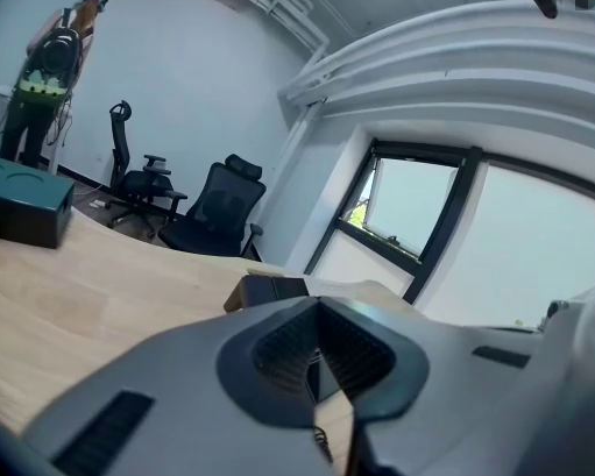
I'd like the distance from the camera to the telephone @ (x=271, y=289).
(A) 0.14 metres (B) 0.50 metres (C) 0.95 metres (D) 0.26 metres
D

Pixel (x=412, y=254) from the telephone @ (x=271, y=289), distance?
(A) 1.35 metres (B) 0.21 metres (C) 0.73 metres (D) 0.39 metres
A

Measured from the camera, is pixel (x=222, y=79) farther than pixel (x=162, y=227)?
(A) Yes (B) No
A

Identify the one closer to the camera: pixel (x=424, y=134) or pixel (x=263, y=77).
(A) pixel (x=424, y=134) (B) pixel (x=263, y=77)
A

So how far away from us is pixel (x=412, y=254) in this picture?
(A) 1.23 metres (B) 0.69 metres
A

Determine the distance from pixel (x=222, y=79) to pixel (x=330, y=141).
(A) 1.40 metres (B) 2.61 metres
A

Find the depth of pixel (x=330, y=141).
(A) 0.83 metres (B) 1.51 metres (C) 5.01 metres (D) 2.75 metres
B

What depth would a depth sensor at the camera report for pixel (x=385, y=173)?
(A) 2.50 metres (B) 1.43 metres
B

